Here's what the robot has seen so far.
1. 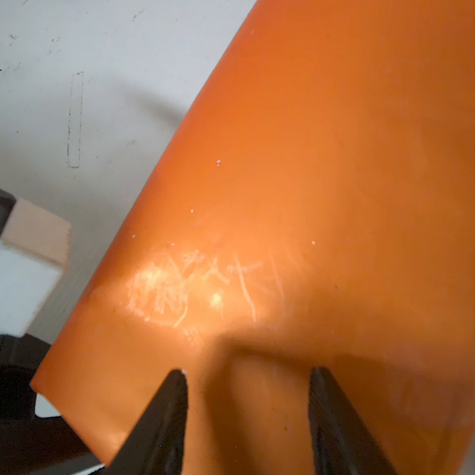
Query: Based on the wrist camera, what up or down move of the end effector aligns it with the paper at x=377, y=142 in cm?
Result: up 5.5
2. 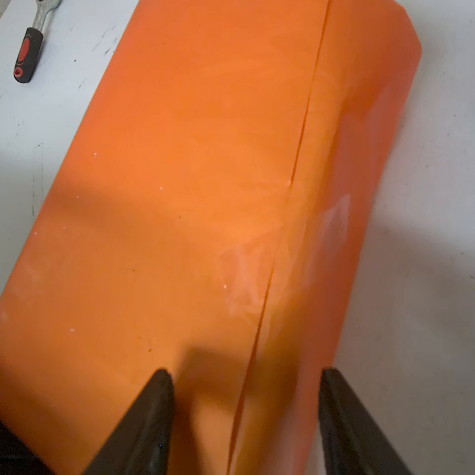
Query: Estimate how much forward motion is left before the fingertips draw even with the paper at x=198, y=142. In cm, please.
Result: 5.8
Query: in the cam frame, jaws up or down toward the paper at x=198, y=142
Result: up
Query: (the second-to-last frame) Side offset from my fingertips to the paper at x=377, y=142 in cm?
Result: right 4.3
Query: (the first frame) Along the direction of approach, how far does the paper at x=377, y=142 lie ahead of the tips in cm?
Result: 4.0
